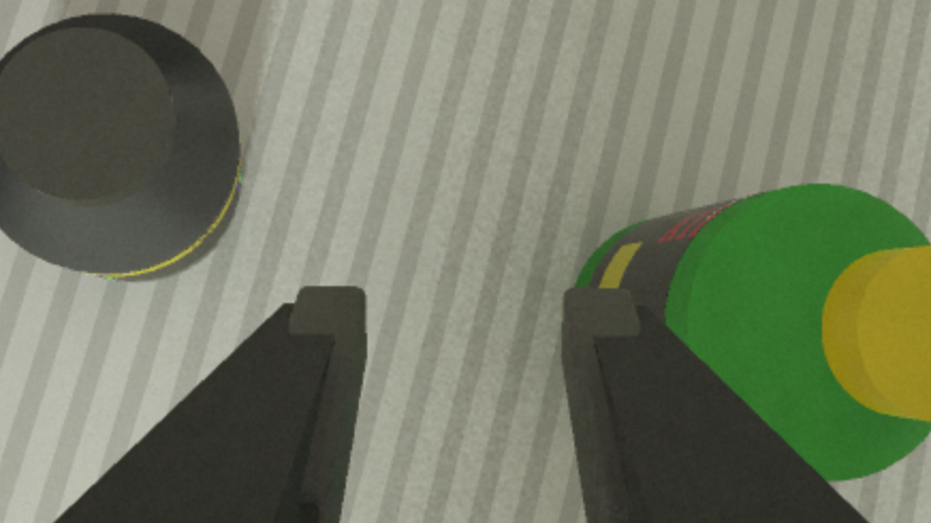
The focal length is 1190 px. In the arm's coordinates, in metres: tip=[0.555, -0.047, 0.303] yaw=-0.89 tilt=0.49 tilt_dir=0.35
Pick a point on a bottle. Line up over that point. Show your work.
Bottle: pixel (107, 148)
Where the gripper would land: (328, 317)
Gap right in the image ≈ -0.046 m
Gap up in the image ≈ 0.029 m
Image right, in the arm's axes = (cos(yaw), sin(yaw)) = (cos(-0.89), sin(-0.89)) = (0.629, -0.777)
Image up, in the arm's axes = (-sin(yaw), cos(yaw)) = (0.777, 0.629)
Move = gap right × image right + gap up × image up = -0.046 × (0.629, -0.777) + 0.029 × (0.777, 0.629) = (-0.006, 0.054) m
Target = tip + move = (0.555, -0.047) + (-0.006, 0.054) = (0.549, 0.007) m
Distance to move = √((-0.006)² + 0.054²) = 0.054 m
Lined up already (within 0.02 m)? 0.054 ≥ 0.02, so no
